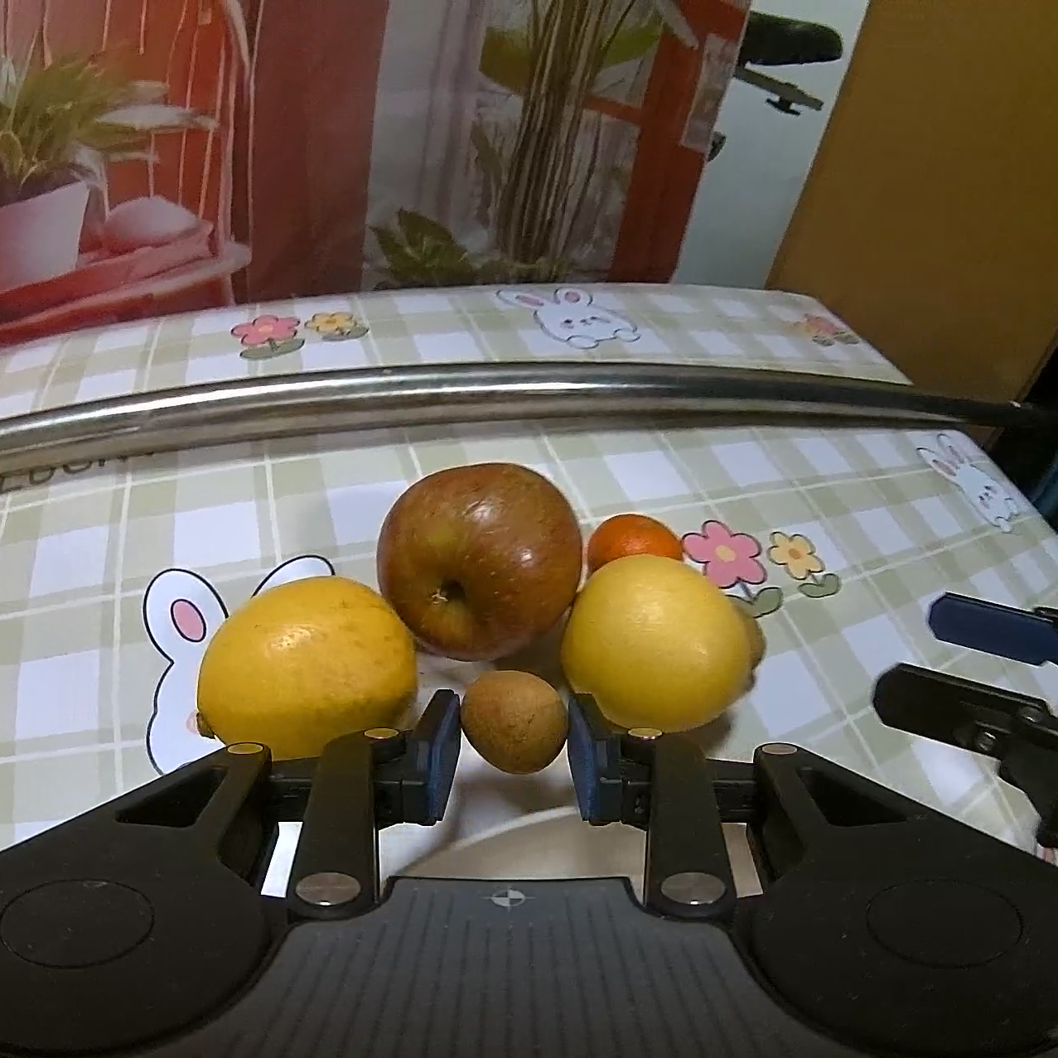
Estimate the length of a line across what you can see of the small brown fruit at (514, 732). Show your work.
Physical size ≈ 2.5 cm
Edges: (514, 671), (514, 775)
Size in the image = 775 - 671 = 104 px
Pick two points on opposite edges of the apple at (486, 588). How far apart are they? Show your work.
Physical size ≈ 6.0 cm
Edges: (459, 466), (502, 657)
Size in the image = sqrt((502 - 459)^2 + (657 - 466)^2) = 196 px
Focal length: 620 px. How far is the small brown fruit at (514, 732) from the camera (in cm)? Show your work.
Distance = focal length * physical size / size in the image = 620 * 2.5 / 104 = 14.9 cm
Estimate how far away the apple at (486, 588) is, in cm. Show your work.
Distance = focal length * physical size / size in the image = 620 * 6.0 / 196 = 19.0 cm
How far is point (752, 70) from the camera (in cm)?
65.7
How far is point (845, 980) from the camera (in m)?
0.042
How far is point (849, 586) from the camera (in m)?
0.273
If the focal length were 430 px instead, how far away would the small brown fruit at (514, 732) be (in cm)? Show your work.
Distance = focal length * physical size / size in the image = 430 * 2.5 / 104 = 10.3 cm
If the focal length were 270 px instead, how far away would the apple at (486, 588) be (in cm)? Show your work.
Distance = focal length * physical size / size in the image = 270 * 6.0 / 196 = 8.3 cm
